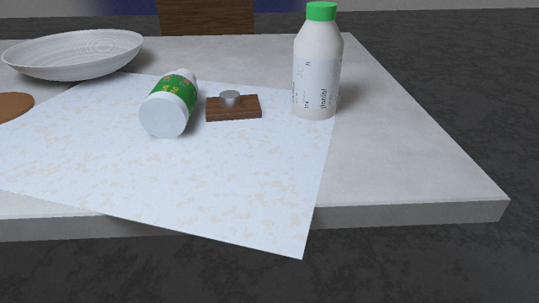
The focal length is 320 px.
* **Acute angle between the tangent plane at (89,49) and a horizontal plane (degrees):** 34
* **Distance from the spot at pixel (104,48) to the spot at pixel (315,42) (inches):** 16.1
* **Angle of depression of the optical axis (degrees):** 35
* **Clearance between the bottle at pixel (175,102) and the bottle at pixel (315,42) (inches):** 4.3
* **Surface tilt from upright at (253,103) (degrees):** 90
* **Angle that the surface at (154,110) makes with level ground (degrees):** 90
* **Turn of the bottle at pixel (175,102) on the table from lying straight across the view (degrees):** 90
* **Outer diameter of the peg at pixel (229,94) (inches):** 1.0
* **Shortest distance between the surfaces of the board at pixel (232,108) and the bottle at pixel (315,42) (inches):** 1.5
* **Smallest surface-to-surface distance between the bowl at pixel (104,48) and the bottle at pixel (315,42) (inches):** 9.7
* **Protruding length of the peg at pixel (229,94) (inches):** 0.5
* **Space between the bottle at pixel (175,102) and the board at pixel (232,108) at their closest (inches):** 0.4
